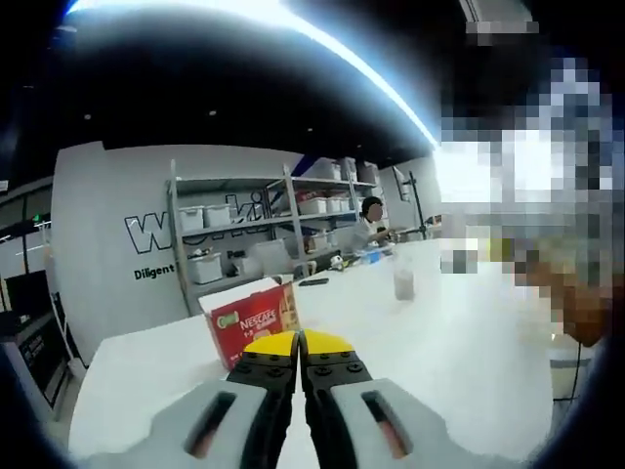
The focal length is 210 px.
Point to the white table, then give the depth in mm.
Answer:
(459,362), 250 mm

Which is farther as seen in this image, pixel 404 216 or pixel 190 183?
pixel 404 216

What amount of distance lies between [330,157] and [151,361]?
4.73m

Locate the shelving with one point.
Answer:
(264, 230)

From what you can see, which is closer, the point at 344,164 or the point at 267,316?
the point at 267,316

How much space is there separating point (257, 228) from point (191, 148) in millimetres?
1568

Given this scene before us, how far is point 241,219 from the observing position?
105.83 inches

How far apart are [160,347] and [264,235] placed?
2609mm

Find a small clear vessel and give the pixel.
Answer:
[404, 284]

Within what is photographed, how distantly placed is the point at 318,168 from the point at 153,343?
390.2cm

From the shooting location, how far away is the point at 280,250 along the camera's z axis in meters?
2.51

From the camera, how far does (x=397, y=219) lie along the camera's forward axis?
540.7 centimetres

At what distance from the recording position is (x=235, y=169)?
2891mm

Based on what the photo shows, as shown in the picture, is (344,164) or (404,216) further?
(404,216)

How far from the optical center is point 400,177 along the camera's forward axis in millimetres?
2002

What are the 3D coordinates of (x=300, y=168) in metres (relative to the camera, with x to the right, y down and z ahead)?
(-0.092, -1.320, 3.830)

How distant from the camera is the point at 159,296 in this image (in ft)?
6.38

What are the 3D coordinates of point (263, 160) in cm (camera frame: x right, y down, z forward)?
(-70.7, -128.5, 326.2)

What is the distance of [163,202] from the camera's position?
82.98 inches

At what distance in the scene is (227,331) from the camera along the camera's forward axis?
0.40m
